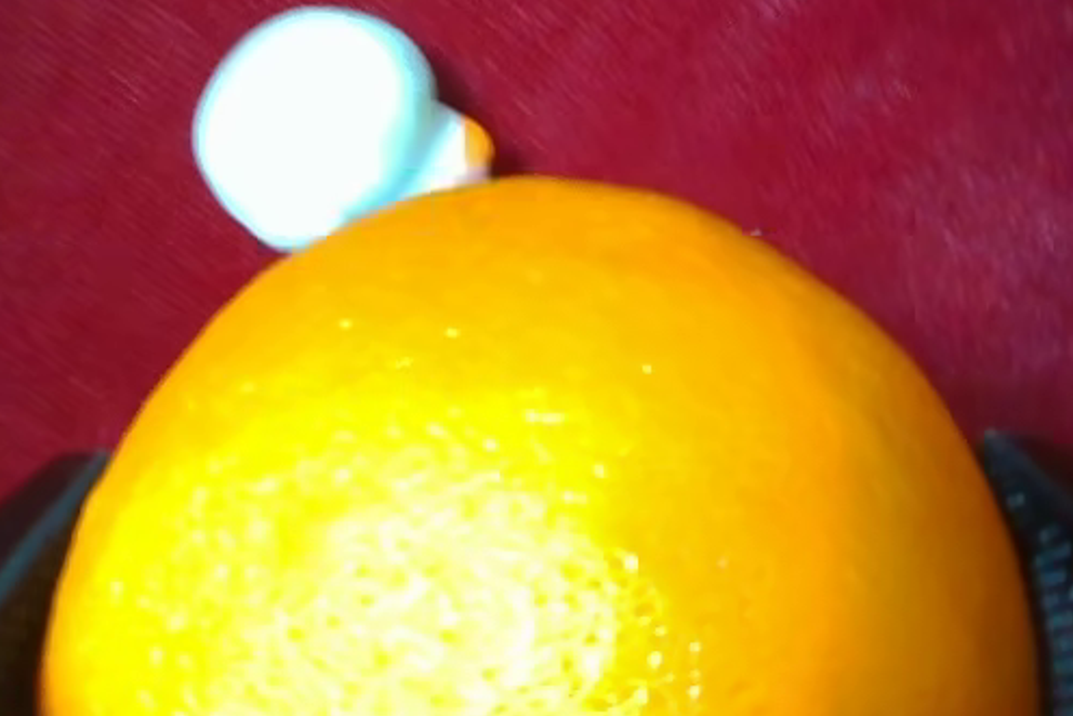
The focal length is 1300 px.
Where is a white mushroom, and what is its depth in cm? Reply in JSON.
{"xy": [316, 124], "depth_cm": 22.7}
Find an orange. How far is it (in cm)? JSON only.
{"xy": [544, 463], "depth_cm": 7.6}
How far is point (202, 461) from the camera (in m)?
0.082
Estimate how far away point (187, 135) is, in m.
0.267
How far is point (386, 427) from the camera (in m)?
0.079
